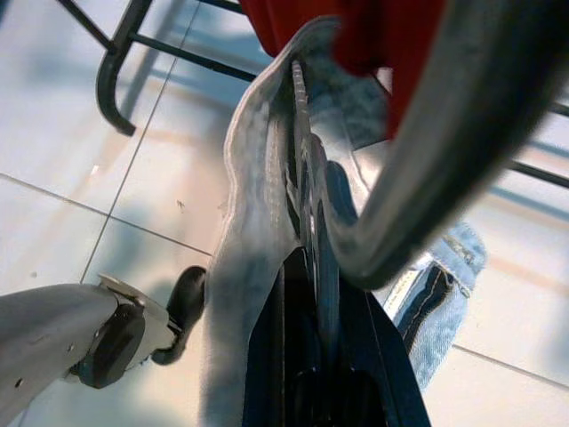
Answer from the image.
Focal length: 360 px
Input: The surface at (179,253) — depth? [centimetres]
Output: The surface at (179,253) sits about 68.1 centimetres away.
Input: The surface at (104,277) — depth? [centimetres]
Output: The surface at (104,277) sits about 38.7 centimetres away.
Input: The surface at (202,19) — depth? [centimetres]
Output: The surface at (202,19) sits about 73.2 centimetres away.
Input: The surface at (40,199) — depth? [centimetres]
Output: The surface at (40,199) sits about 71.8 centimetres away.
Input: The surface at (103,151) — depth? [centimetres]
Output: The surface at (103,151) sits about 72.1 centimetres away.
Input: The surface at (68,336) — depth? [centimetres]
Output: The surface at (68,336) sits about 28.7 centimetres away.
